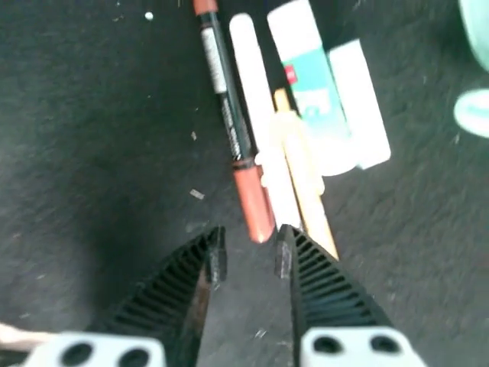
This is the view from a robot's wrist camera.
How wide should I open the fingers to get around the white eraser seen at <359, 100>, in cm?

1.8 cm

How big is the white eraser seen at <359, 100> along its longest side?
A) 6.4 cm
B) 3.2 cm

A

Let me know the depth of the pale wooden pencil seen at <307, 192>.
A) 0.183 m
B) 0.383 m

A

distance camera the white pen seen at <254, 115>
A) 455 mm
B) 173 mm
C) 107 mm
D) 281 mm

B

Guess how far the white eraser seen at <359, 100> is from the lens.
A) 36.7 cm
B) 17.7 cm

B

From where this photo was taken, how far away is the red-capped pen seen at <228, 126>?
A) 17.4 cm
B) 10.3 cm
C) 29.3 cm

A

